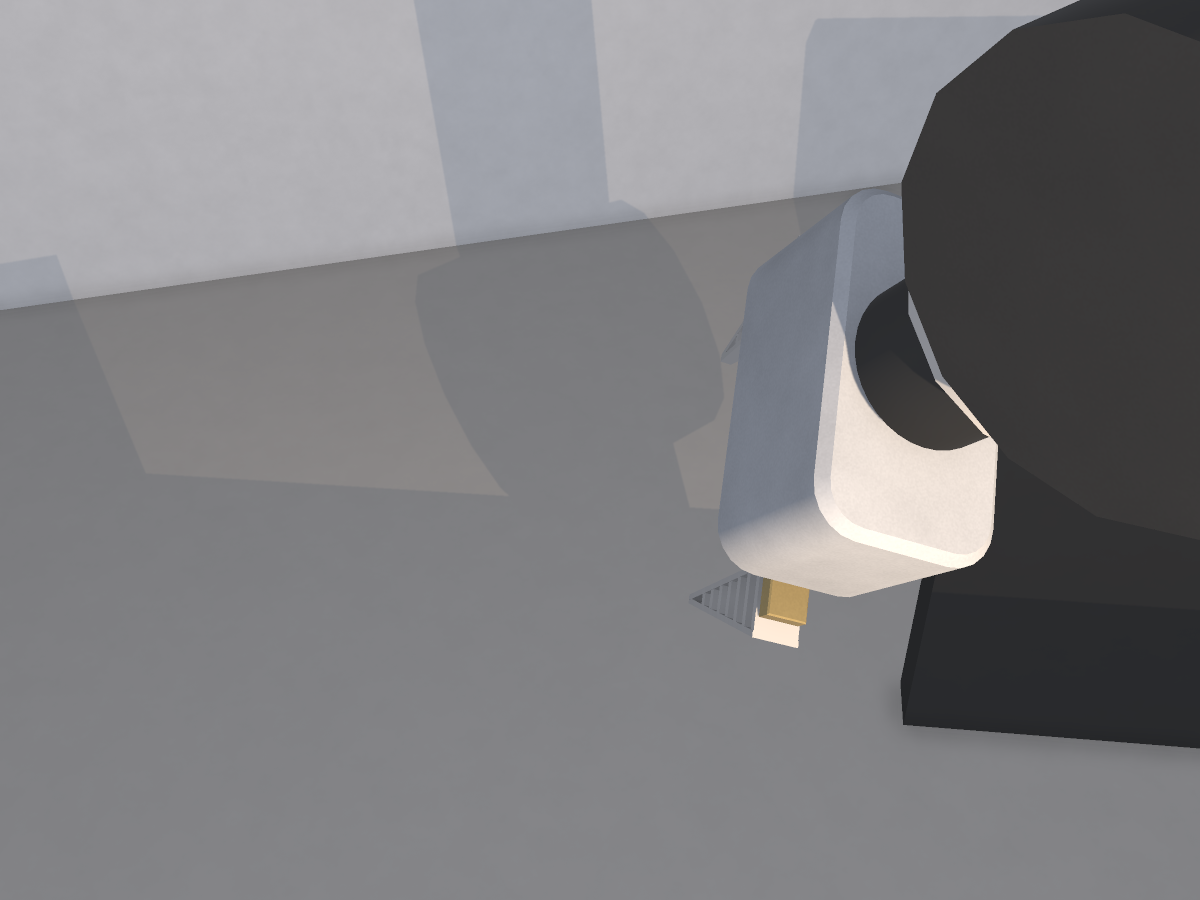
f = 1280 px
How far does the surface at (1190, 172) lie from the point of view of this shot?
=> 20.7 cm.
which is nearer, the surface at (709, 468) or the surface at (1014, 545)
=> The surface at (1014, 545).
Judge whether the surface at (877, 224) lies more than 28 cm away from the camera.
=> Yes.
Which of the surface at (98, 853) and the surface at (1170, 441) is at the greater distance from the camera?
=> The surface at (98, 853).
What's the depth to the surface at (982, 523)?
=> 35.2 cm.
